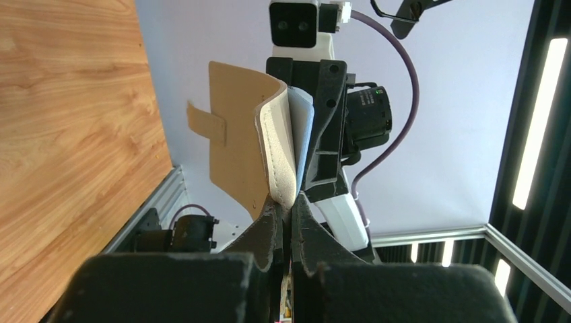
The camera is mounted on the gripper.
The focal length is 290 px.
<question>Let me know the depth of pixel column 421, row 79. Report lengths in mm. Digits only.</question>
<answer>735</answer>
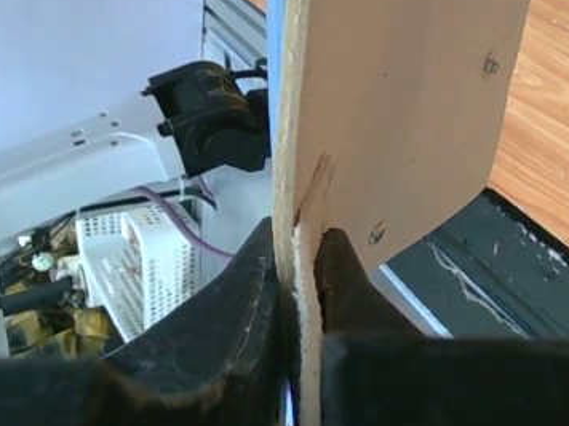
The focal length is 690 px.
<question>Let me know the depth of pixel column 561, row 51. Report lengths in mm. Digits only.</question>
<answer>364</answer>
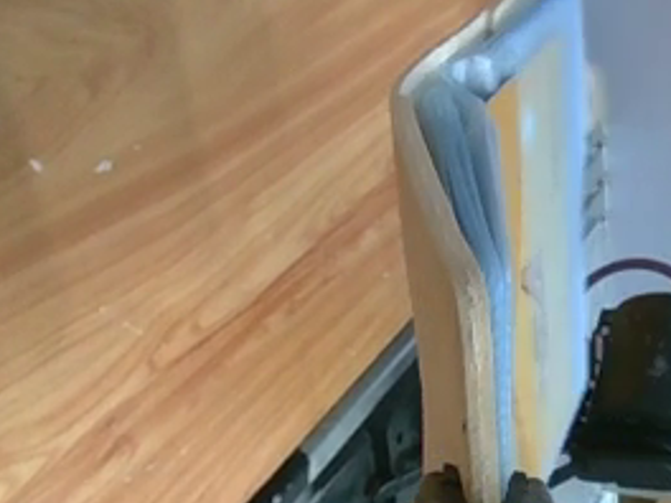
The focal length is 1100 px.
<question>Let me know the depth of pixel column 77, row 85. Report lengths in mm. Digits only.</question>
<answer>311</answer>
